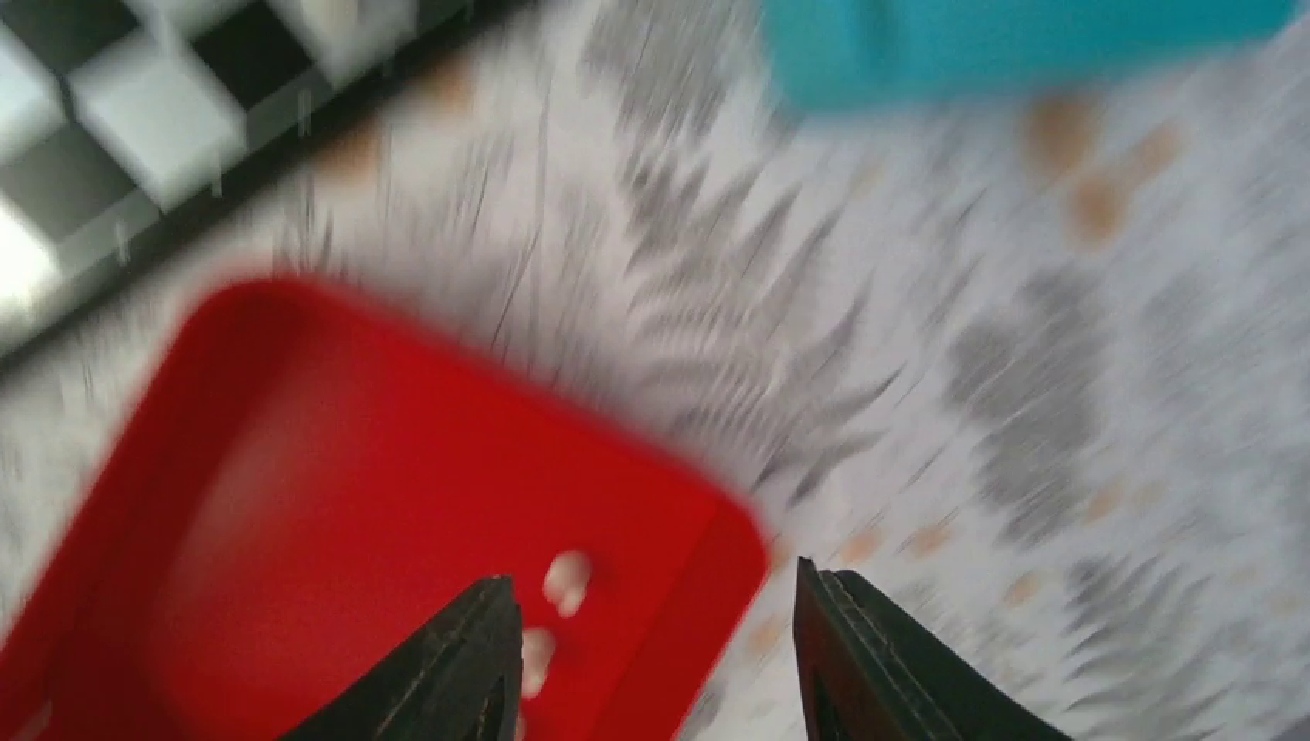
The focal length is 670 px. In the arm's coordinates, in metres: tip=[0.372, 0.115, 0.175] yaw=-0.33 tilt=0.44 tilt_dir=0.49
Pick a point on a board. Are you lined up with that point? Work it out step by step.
Board: pixel (170, 96)
Spot straight below the gripper: (547, 419)
Offset right in the image: about -0.107 m
Offset up in the image: about 0.105 m
Image right, in the arm's axes = (cos(yaw), sin(yaw)) = (cos(-0.33), sin(-0.33)) = (0.946, -0.324)
Image up, in the arm's axes = (-sin(yaw), cos(yaw)) = (0.324, 0.946)
Move = offset right * image right + offset up * image up = -0.107 * (0.946, -0.324) + 0.105 * (0.324, 0.946) = (-0.067, 0.134) m
Goal = tip + move = (0.372, 0.115) + (-0.067, 0.134) = (0.305, 0.249) m
Length of the move = sqrt((-0.067)^2 + 0.134^2) = 0.150 m
Lined up (within 0.02 m)? 0.150 >= 0.02, so no
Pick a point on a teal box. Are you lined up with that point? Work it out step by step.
Teal box: pixel (865, 53)
Spot straight below the gripper: (547, 419)
Offset right in the image: about 0.092 m
Offset up in the image: about 0.116 m
Image right, in the arm's axes = (cos(yaw), sin(yaw)) = (cos(-0.33), sin(-0.33)) = (0.946, -0.324)
Image up, in the arm's axes = (-sin(yaw), cos(yaw)) = (0.324, 0.946)
Move = offset right * image right + offset up * image up = 0.092 * (0.946, -0.324) + 0.116 * (0.324, 0.946) = (0.125, 0.080) m
Goal = tip + move = (0.372, 0.115) + (0.125, 0.080) = (0.497, 0.195) m
Length of the move = sqrt(0.125^2 + 0.080^2) = 0.148 m
Lined up (within 0.02 m)? 0.148 >= 0.02, so no
